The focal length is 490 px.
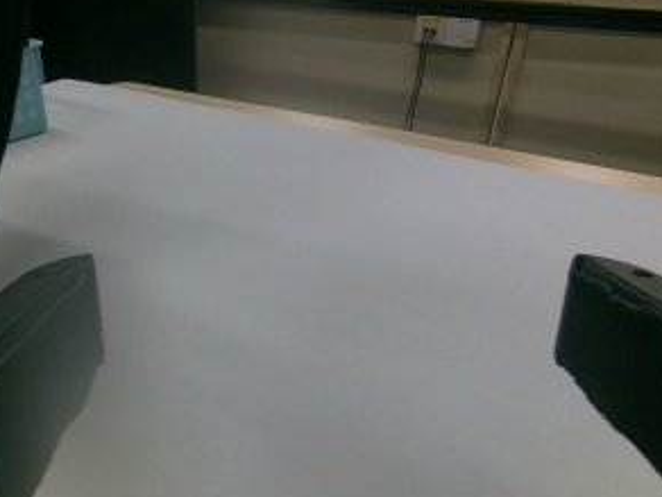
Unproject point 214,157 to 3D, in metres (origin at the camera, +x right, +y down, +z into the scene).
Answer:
(-0.103, -0.080, 0.425)

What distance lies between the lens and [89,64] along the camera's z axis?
1282mm

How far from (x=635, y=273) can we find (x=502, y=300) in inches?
7.51

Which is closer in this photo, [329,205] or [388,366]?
[388,366]

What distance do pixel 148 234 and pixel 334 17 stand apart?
1.396 meters

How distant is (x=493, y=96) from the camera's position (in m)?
1.479

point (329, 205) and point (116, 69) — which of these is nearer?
point (329, 205)

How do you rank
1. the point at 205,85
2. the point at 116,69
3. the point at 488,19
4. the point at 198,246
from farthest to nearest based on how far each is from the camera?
the point at 205,85 → the point at 116,69 → the point at 488,19 → the point at 198,246

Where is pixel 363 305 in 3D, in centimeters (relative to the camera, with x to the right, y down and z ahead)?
(1.7, 3.0, 26.3)

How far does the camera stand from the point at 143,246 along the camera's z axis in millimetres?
297

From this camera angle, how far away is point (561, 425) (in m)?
0.207

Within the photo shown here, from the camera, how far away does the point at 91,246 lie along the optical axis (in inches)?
11.55

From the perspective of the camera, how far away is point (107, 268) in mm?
275

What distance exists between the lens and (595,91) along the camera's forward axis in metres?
1.397

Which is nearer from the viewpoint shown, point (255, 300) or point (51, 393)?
point (51, 393)

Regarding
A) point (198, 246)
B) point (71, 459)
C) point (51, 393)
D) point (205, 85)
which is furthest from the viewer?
point (205, 85)

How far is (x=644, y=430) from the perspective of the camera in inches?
3.15

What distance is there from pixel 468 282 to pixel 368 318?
0.225 feet

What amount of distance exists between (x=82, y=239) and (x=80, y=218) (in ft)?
0.095

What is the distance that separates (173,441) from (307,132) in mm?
359

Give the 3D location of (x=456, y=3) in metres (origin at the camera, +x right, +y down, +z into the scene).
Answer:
(0.266, -0.523, 1.067)

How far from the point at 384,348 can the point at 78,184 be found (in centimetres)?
27.3

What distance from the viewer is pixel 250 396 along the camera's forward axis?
0.207 metres
